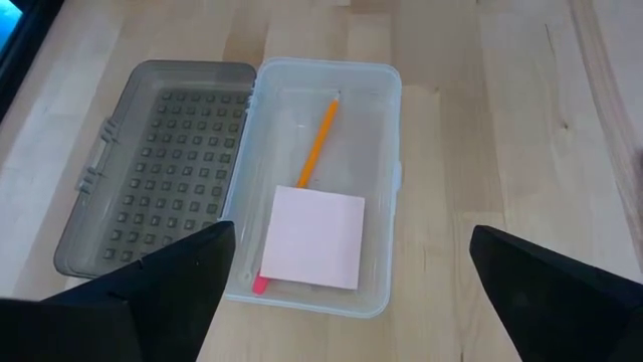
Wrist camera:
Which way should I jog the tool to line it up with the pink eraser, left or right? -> left
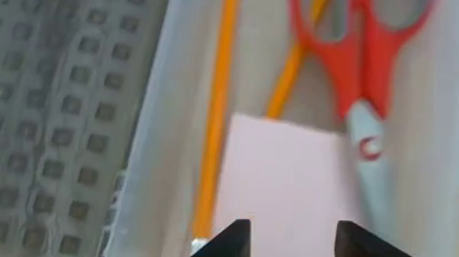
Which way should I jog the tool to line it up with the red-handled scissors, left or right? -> right
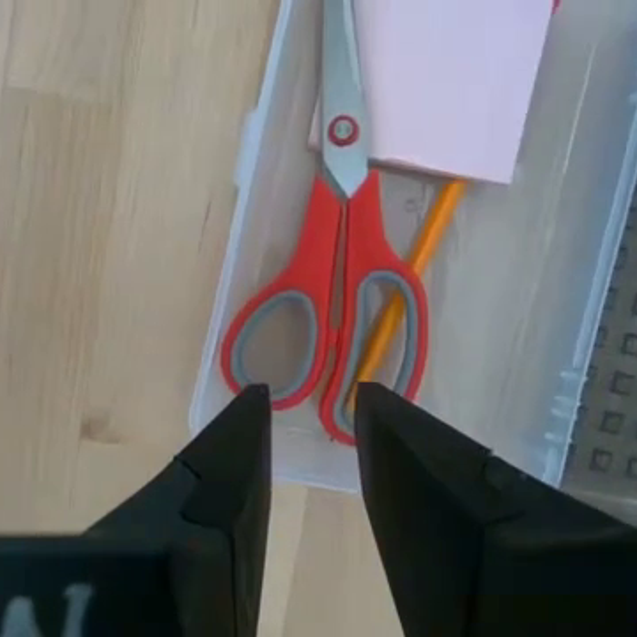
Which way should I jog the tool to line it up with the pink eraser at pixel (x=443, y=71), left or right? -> right
